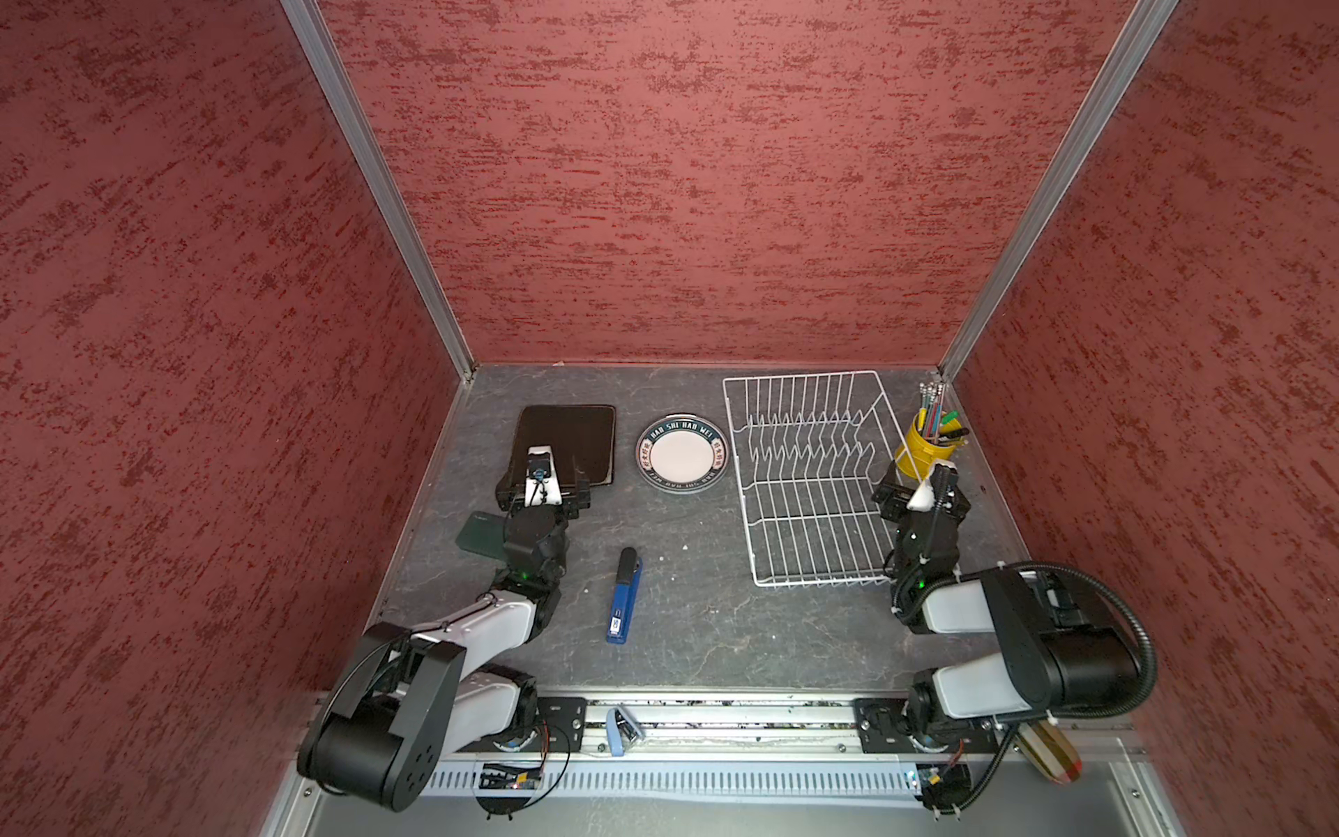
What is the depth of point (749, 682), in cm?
79.7
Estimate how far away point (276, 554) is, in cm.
69.0
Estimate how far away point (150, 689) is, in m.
0.530
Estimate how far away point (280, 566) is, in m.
0.700
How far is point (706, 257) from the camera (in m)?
1.040
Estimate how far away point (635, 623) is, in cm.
85.3
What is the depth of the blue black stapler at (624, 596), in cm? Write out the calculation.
Opposite edges: (615, 644), (633, 548)
True size ≈ 15.4 cm
Apparent size = √((633 − 615)² + (644 − 548)²) = 98 px
Focal length ≈ 500 px
Distance = focal length × true size ÷ apparent size = 500 × 15.4 ÷ 98 = 78.6 cm
